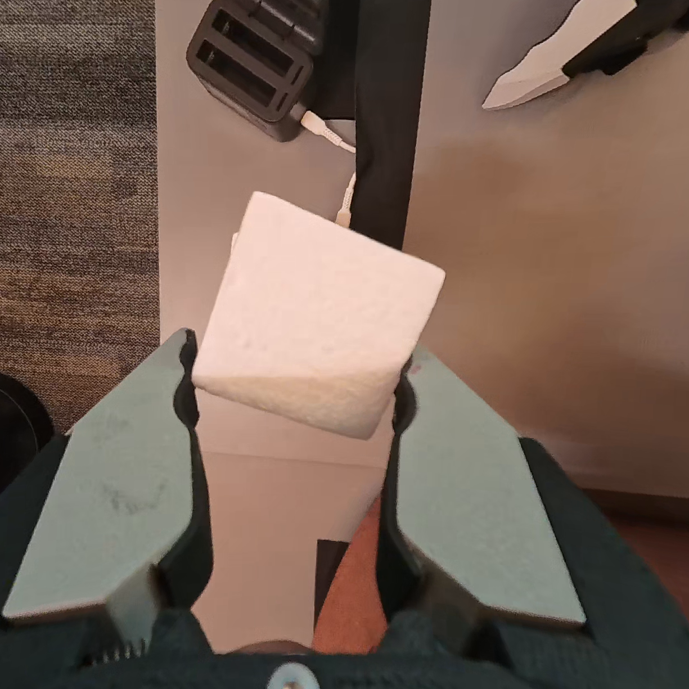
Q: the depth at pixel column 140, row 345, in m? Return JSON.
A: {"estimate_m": 1.161}
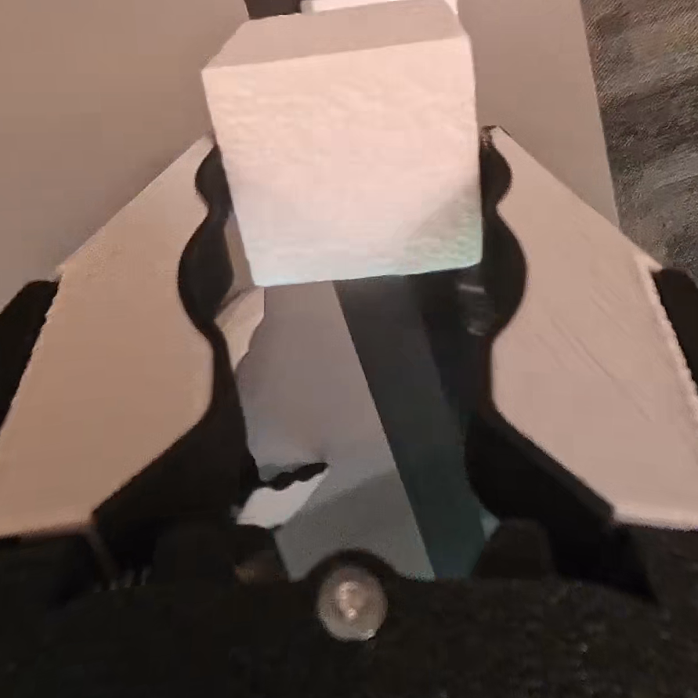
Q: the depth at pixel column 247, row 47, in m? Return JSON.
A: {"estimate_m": 0.115}
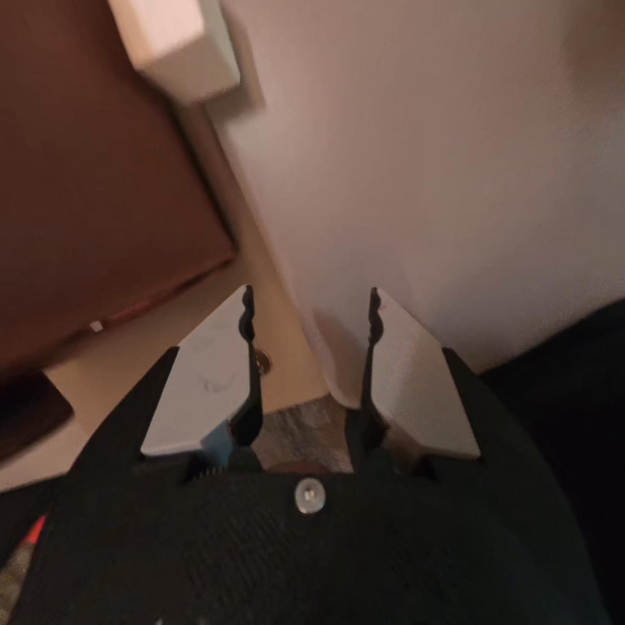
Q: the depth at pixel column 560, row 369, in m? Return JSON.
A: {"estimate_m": 0.187}
